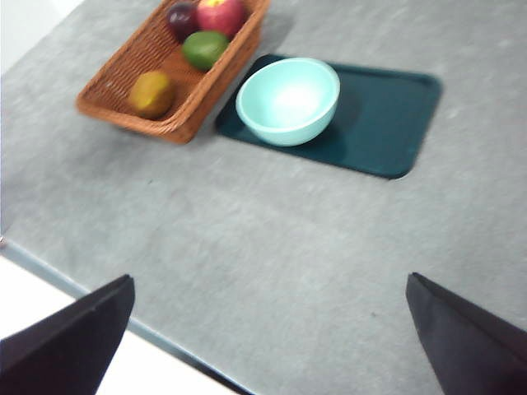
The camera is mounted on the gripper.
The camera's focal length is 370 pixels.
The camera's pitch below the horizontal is 55°.
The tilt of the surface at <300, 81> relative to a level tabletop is 59°.
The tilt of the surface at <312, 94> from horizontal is 51°.
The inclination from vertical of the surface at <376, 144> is 88°.
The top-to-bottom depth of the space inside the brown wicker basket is 5.2 cm.
